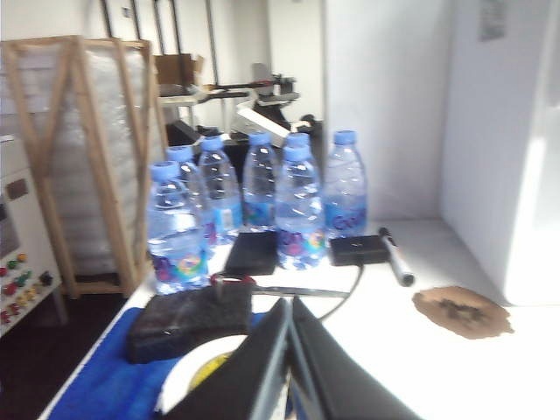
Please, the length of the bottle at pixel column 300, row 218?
16.6cm

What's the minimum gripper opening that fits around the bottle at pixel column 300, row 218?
5.9cm

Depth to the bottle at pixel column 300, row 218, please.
50.9cm

